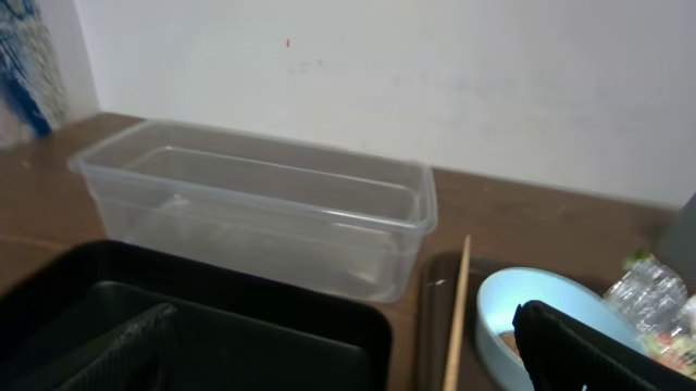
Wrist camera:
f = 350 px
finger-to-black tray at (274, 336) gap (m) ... 0.21
